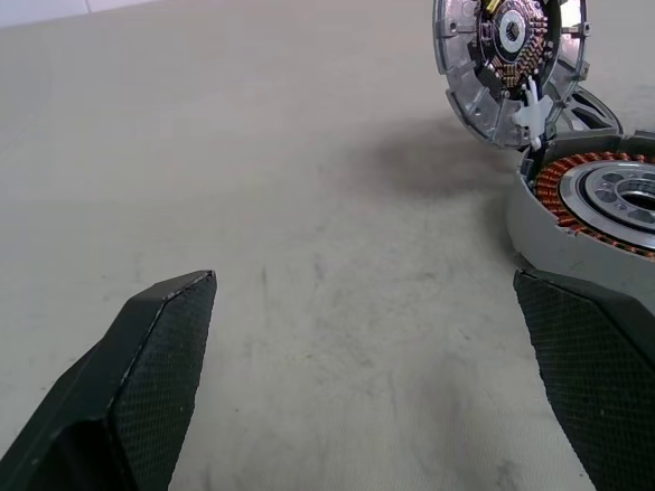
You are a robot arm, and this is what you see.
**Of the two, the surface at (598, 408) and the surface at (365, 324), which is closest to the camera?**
surface at (598, 408)

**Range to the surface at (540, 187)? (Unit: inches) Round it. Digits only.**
7

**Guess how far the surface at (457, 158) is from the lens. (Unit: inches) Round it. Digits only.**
9

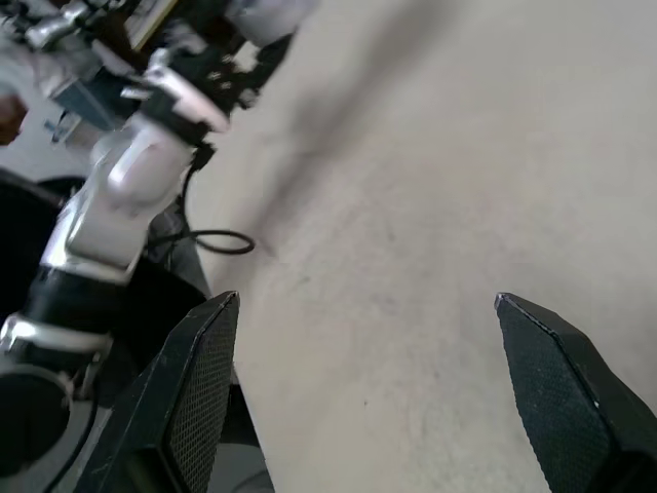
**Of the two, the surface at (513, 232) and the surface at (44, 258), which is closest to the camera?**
surface at (513, 232)

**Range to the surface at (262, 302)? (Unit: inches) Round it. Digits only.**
12

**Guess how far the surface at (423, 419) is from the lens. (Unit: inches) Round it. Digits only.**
7

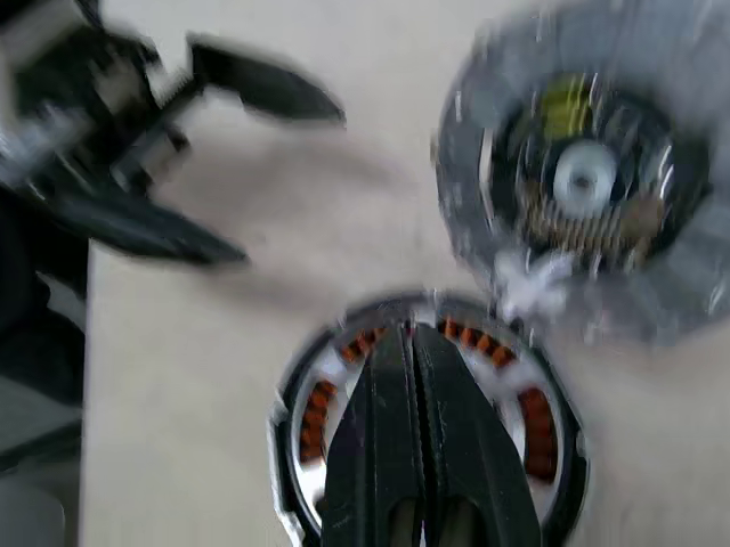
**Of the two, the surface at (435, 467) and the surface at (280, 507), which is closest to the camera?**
surface at (435, 467)

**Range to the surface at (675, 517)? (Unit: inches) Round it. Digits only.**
5

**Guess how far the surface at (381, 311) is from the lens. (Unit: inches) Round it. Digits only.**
6

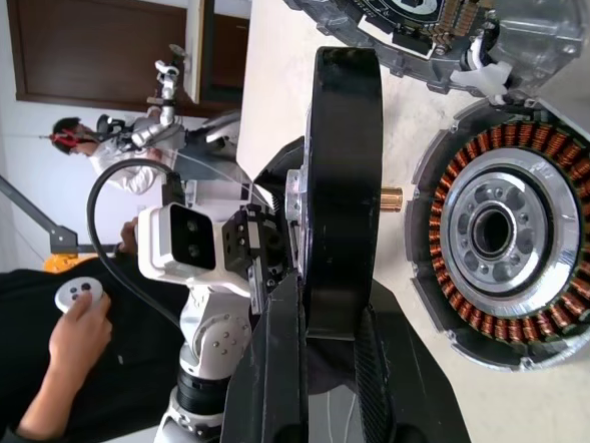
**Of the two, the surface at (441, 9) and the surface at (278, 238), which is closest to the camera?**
surface at (441, 9)

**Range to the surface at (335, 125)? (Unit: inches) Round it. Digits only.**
3

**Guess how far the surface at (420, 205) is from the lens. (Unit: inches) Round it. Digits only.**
8

